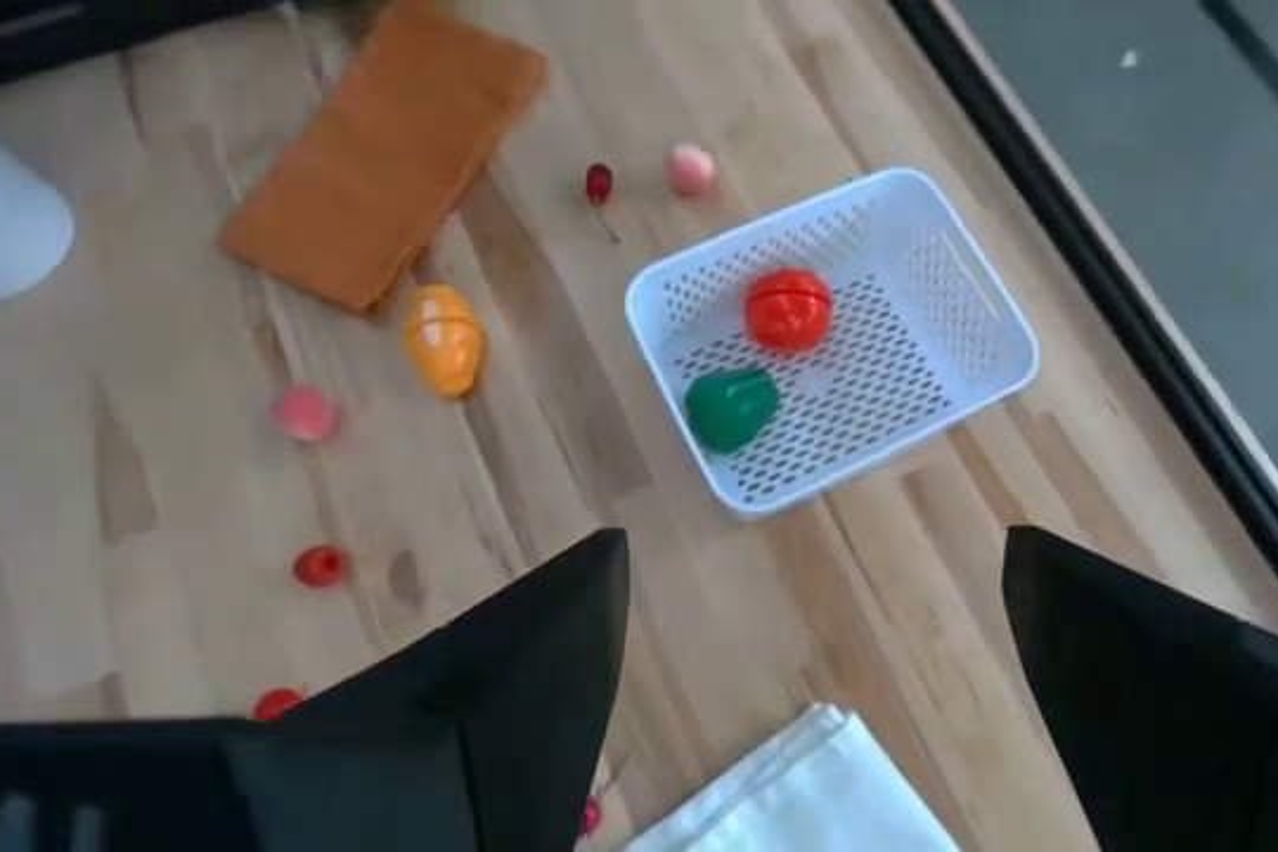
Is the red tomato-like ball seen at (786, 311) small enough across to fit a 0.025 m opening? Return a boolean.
false
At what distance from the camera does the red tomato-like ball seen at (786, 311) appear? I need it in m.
0.453
